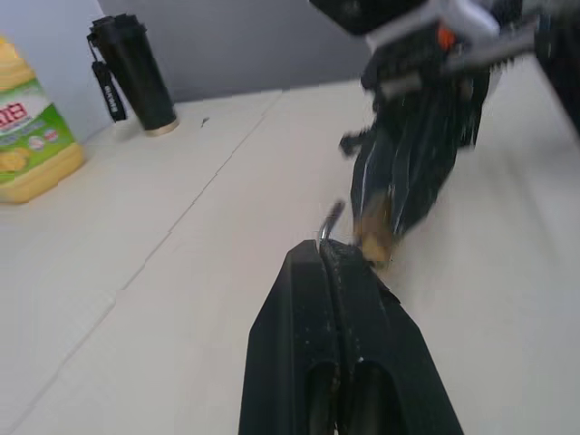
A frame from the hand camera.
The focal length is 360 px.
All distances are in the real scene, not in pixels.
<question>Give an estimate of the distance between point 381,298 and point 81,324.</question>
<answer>29.8 cm</answer>
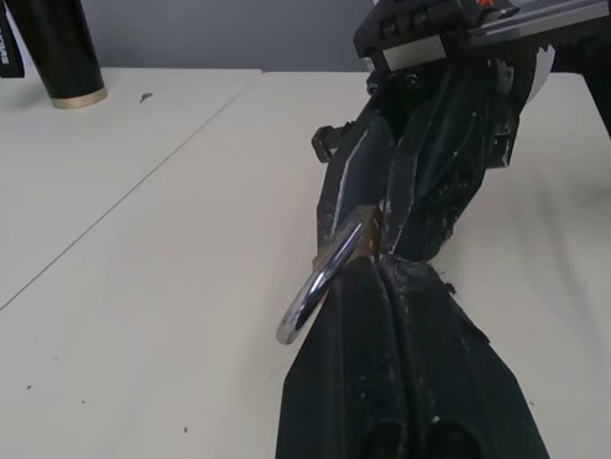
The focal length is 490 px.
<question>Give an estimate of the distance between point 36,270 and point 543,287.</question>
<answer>30.5 cm</answer>
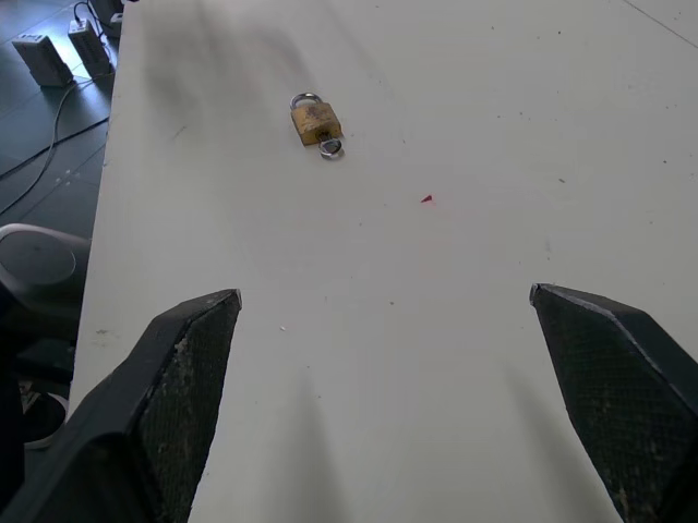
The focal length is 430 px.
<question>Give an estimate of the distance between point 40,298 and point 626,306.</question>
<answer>38.9 cm</answer>
